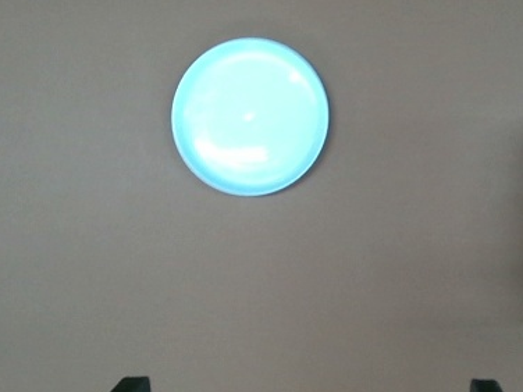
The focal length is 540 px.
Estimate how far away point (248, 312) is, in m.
0.660
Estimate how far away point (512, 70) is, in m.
0.660
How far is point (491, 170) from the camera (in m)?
0.661
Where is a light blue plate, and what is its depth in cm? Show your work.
Location: (251, 113)
Edges: (249, 38), (249, 195)
Size in pixels = 195 - 38 = 157 px
Physical size ≈ 18.7 cm
Distance = focal length * physical size / size in pixels = 540 * 18.7 / 157 = 64.3 cm
